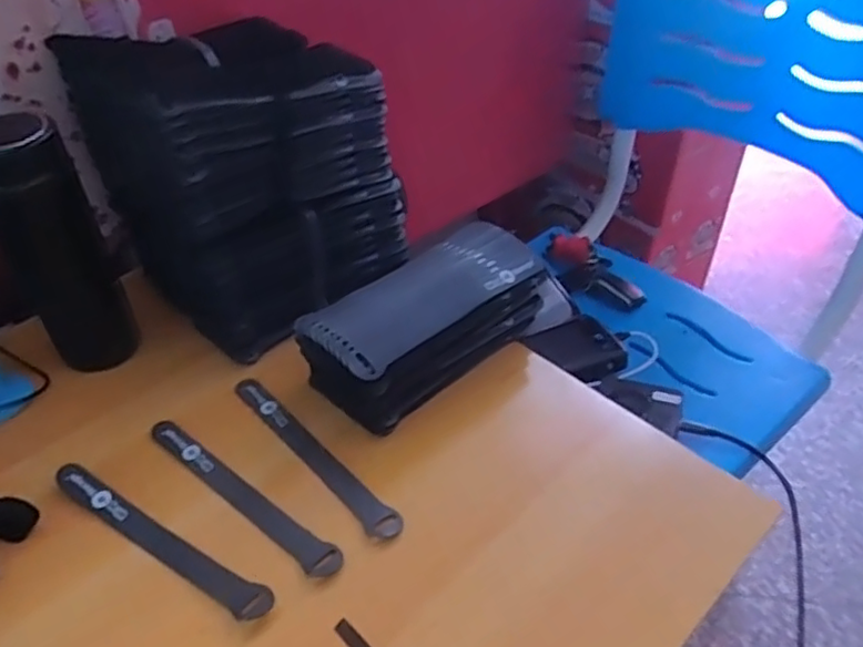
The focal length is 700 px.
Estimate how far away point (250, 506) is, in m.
0.503
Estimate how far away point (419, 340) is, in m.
0.548
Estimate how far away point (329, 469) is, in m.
0.534
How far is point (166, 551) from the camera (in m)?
0.472
